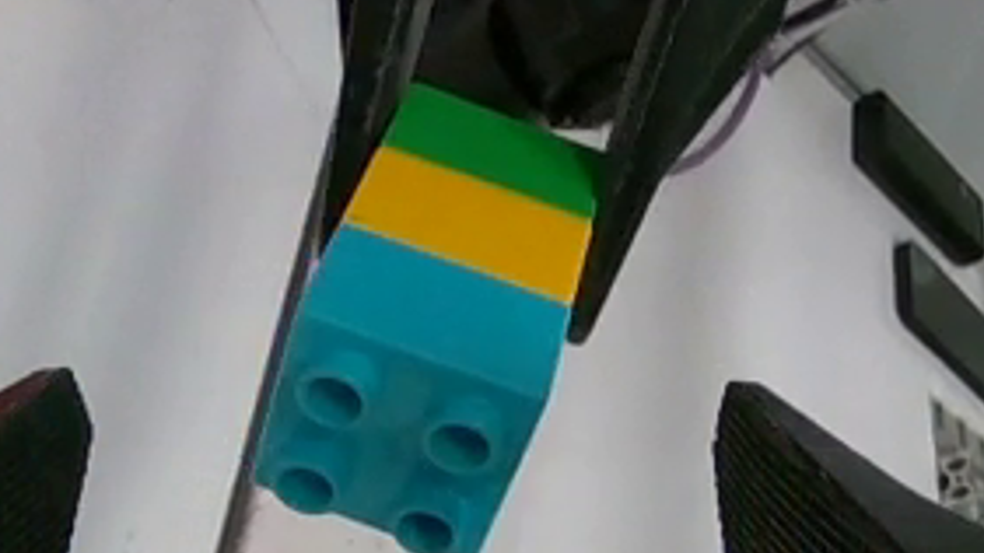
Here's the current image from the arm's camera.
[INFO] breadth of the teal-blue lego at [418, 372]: 3 cm
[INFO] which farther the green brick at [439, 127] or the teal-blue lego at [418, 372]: the green brick
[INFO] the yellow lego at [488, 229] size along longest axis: 3 cm
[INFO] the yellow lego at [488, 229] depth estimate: 18 cm
